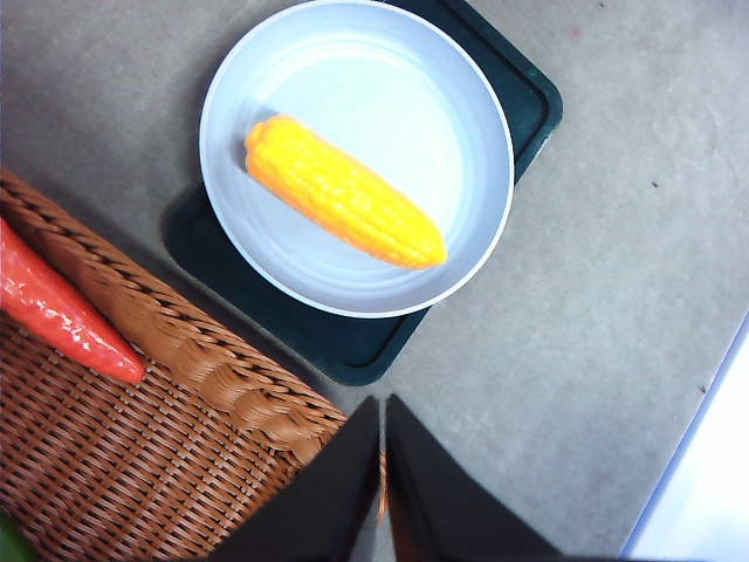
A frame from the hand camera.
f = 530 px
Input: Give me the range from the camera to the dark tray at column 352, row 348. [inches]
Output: about 13.7 inches
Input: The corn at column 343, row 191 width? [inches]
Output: about 1.8 inches
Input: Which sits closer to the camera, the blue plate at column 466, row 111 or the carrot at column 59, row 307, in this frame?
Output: the carrot
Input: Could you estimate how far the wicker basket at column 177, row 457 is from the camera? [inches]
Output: about 12.0 inches
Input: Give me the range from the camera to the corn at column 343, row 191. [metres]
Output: about 0.319 metres
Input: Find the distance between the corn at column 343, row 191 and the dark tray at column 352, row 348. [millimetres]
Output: about 102 millimetres
